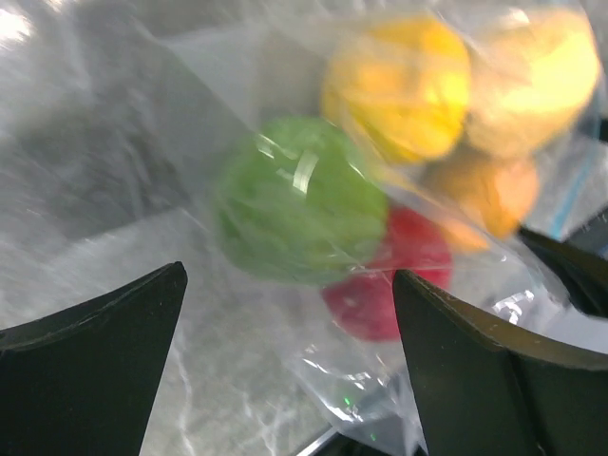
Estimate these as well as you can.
Prompt: What are the components, in mm, of the vector that starts at the fingertips and ends at the red apple? Use camera axes x right, y up, z backward.
Response: [37, -21, -52]

